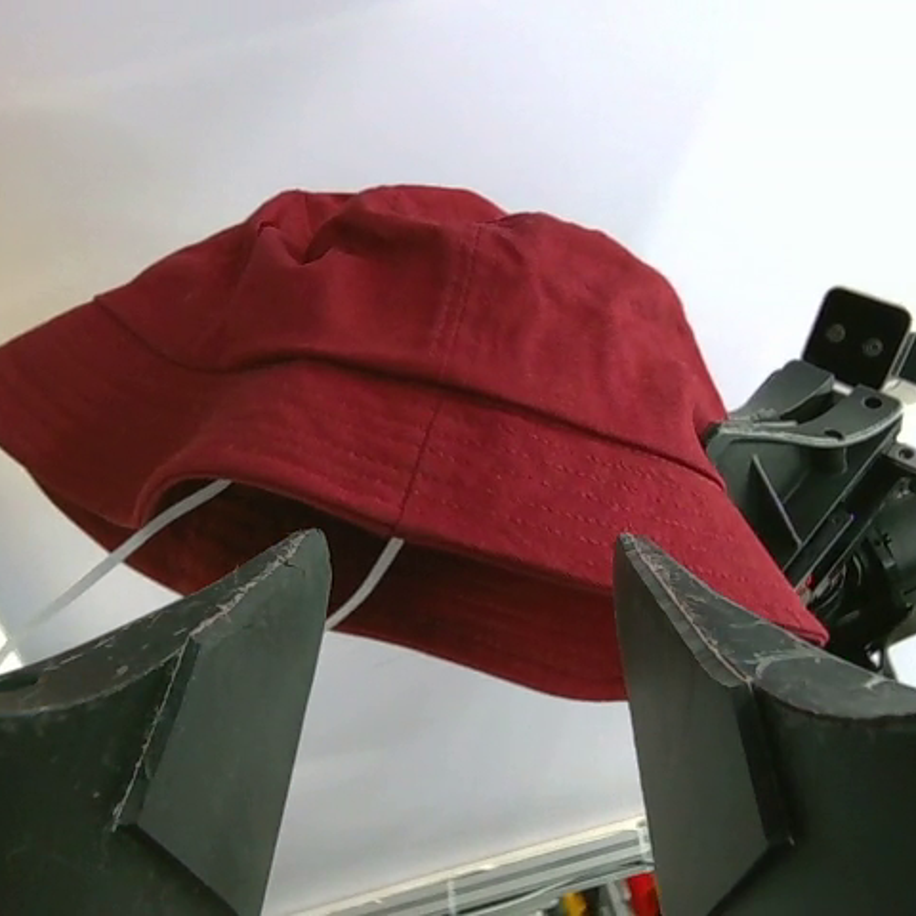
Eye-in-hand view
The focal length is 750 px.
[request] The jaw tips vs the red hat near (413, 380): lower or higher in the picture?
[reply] lower
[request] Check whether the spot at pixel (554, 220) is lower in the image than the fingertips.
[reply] no
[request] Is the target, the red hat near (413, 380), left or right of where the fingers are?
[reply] left
